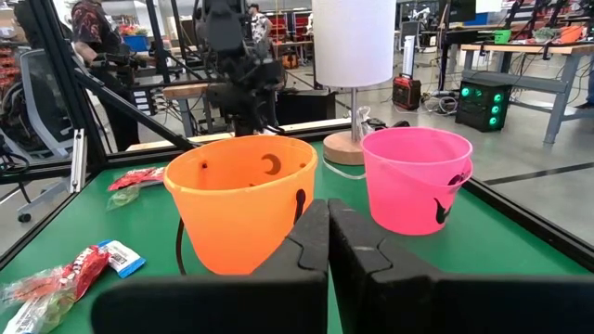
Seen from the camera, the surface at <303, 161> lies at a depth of 39.4 centimetres.
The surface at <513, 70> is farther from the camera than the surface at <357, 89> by 287.9 centimetres.
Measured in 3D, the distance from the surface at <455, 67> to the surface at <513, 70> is 65.3 centimetres.
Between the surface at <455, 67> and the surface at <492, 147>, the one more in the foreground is the surface at <492, 147>.
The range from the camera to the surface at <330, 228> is 8.6 centimetres.
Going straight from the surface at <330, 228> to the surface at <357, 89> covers 59.6 centimetres.
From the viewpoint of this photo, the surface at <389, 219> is 41.9 centimetres away.
